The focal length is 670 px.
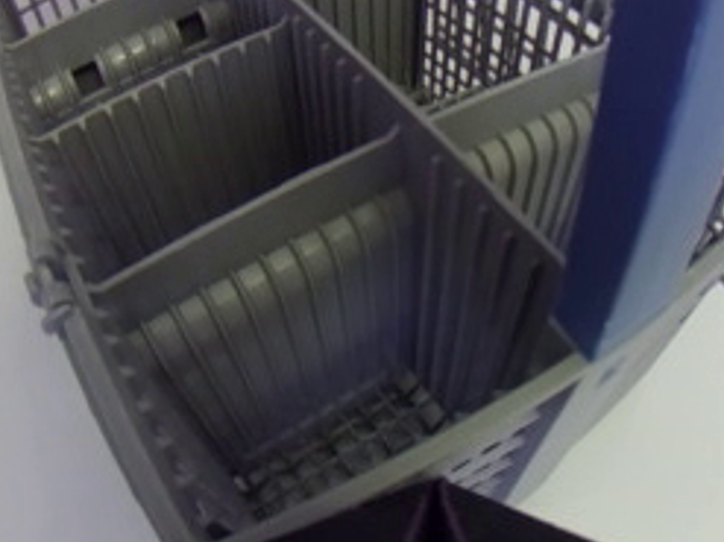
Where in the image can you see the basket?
[323,212]

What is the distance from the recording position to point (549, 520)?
0.194m

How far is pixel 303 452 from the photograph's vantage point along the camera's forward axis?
0.191 m

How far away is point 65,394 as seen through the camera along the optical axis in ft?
0.747

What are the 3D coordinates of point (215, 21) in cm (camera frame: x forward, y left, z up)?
(18.8, 4.5, 7.5)

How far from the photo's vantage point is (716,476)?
0.646 ft

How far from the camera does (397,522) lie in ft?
0.260

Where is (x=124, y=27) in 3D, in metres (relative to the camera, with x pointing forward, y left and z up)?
(0.181, 0.072, 0.073)

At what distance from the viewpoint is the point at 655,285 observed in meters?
0.094

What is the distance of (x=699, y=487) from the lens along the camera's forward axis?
195 mm

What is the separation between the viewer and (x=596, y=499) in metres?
0.197
